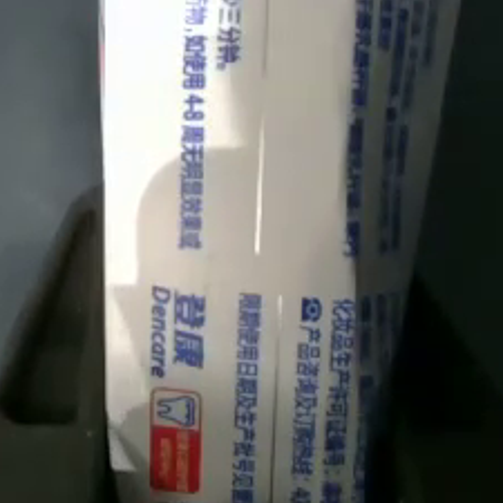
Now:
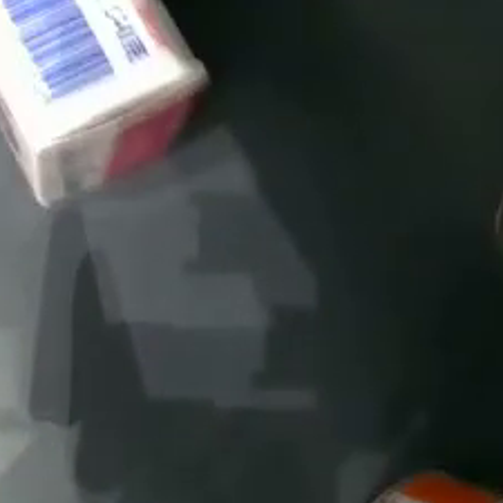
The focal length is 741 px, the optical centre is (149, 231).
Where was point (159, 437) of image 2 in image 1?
out of view
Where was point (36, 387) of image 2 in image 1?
out of view
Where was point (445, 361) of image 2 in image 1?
out of view
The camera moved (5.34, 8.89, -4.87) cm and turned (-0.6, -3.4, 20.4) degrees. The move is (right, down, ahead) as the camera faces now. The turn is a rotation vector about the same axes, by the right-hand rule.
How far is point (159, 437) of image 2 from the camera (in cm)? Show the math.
Match in image 1: out of view, so can't triangulate
Estimated depth: about 20.6 cm
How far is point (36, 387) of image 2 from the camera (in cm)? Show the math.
Match in image 1: out of view, so can't triangulate
Estimated depth: about 20.3 cm
